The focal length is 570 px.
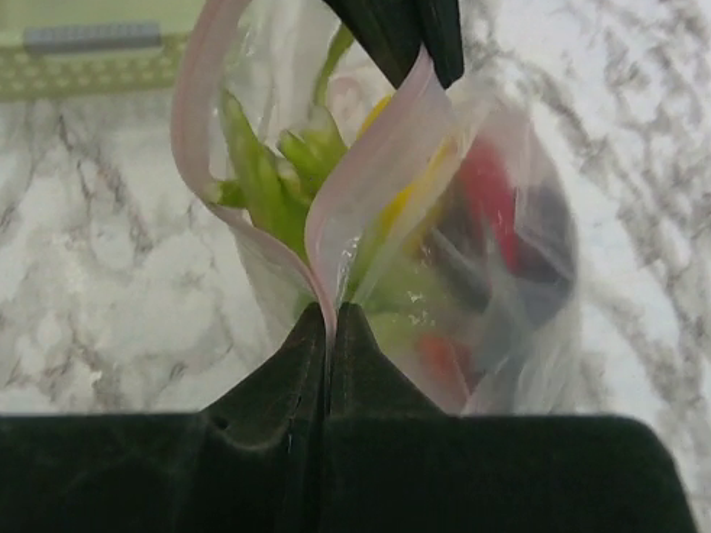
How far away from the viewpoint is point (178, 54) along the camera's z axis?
38.5 centimetres

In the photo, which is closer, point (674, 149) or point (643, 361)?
point (643, 361)

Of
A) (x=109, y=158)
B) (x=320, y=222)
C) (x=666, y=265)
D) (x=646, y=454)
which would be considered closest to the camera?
(x=646, y=454)

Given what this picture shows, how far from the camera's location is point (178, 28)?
359mm

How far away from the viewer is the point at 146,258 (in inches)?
15.45

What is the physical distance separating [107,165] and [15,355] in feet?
0.47

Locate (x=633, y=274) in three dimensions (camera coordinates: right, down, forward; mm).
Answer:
(216, 6, 439)

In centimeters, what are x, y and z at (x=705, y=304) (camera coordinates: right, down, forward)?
(27.4, 3.0, 44.0)

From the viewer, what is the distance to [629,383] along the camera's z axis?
1.353 ft

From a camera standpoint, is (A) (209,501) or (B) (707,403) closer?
(A) (209,501)

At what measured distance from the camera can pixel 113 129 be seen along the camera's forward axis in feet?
1.36

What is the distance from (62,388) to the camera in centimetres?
36.2

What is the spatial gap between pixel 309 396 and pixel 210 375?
30.5 cm

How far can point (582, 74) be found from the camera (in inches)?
19.27

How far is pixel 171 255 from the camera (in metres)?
0.40

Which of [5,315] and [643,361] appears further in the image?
[643,361]

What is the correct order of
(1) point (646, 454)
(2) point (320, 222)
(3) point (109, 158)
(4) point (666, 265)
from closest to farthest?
(1) point (646, 454) < (2) point (320, 222) < (3) point (109, 158) < (4) point (666, 265)

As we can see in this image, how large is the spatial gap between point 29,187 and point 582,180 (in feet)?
1.37

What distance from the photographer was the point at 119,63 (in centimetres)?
38.5

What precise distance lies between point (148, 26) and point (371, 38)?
29.2 centimetres

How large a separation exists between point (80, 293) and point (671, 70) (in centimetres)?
52.6

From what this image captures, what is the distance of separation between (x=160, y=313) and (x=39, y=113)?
17.8 centimetres

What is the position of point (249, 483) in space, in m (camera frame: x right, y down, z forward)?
(-0.009, 0.018, 0.047)
